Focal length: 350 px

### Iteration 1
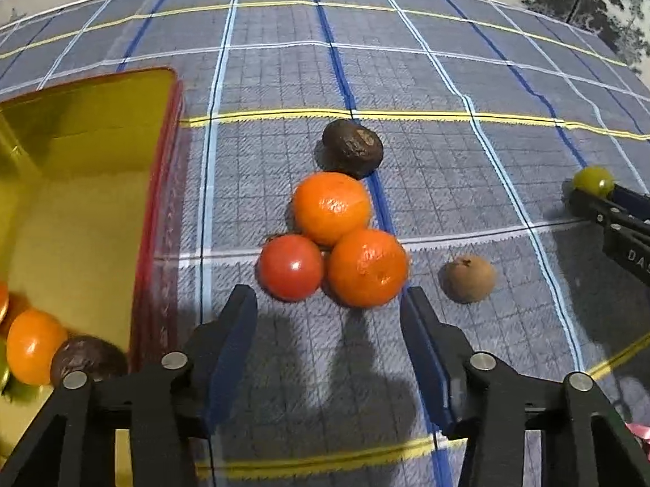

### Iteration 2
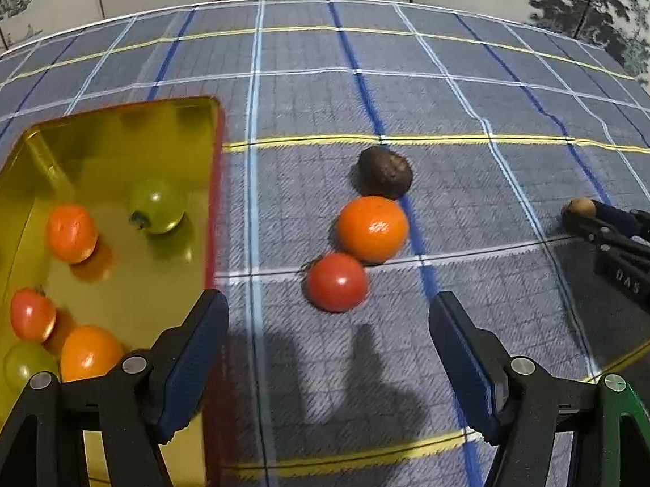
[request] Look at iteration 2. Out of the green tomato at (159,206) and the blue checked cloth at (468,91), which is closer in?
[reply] green tomato
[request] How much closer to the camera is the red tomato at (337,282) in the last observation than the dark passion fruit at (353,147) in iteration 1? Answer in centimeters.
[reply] 2.7
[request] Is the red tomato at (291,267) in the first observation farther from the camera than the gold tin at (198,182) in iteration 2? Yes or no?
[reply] no
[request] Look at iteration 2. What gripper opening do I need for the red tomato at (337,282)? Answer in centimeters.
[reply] 3.2
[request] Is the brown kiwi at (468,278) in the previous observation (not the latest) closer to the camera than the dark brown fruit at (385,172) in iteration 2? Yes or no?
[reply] yes
